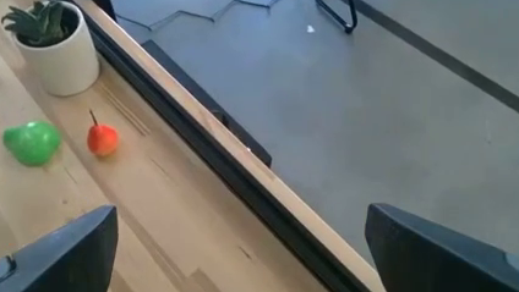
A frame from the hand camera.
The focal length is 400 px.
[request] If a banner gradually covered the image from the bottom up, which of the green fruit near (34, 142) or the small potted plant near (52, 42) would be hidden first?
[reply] The green fruit
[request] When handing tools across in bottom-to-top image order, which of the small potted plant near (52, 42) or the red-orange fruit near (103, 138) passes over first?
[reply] The red-orange fruit
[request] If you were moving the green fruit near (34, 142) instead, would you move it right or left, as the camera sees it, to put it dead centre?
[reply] Right
